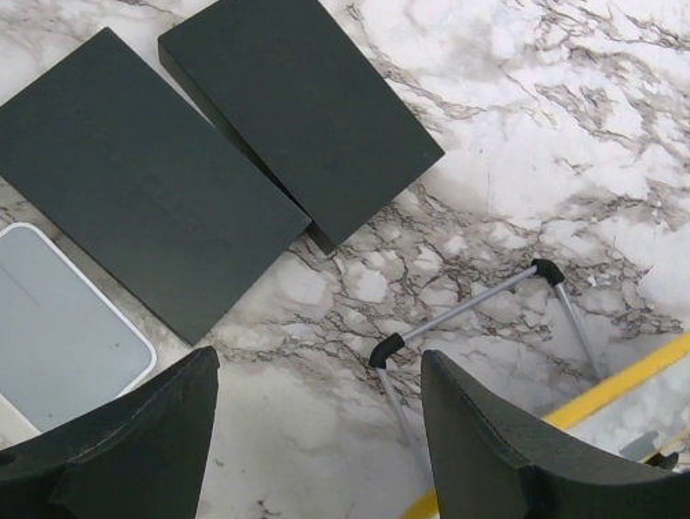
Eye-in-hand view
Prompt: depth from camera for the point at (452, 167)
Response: 380 millimetres

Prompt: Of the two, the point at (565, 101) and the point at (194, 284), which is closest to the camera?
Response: The point at (194, 284)

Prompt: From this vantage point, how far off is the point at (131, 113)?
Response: 300 millimetres

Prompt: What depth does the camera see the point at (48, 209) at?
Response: 280 millimetres

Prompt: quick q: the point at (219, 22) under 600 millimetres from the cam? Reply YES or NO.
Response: YES

